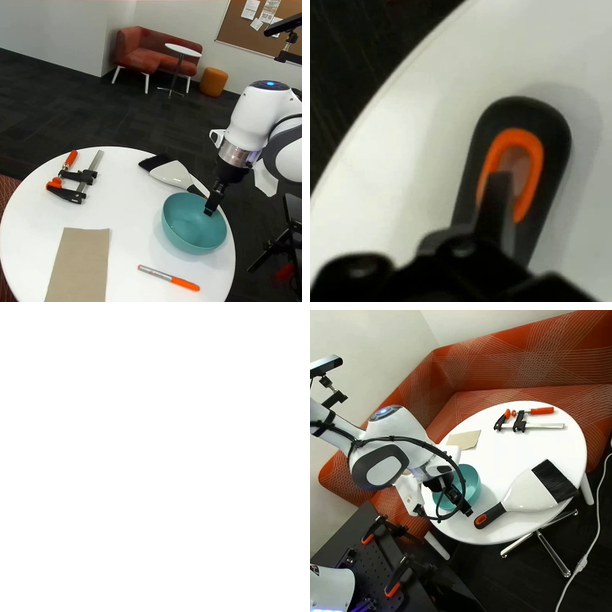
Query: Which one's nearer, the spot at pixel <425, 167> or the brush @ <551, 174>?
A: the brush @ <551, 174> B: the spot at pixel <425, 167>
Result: A
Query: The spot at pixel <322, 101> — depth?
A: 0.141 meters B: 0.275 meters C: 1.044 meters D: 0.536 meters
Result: C
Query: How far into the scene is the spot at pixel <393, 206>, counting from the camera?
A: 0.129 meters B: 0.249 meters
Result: B
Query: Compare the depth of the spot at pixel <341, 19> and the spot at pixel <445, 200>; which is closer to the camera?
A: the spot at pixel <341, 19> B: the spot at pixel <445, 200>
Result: B
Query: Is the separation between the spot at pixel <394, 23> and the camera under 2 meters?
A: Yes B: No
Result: A
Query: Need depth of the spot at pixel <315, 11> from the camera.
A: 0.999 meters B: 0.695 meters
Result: A
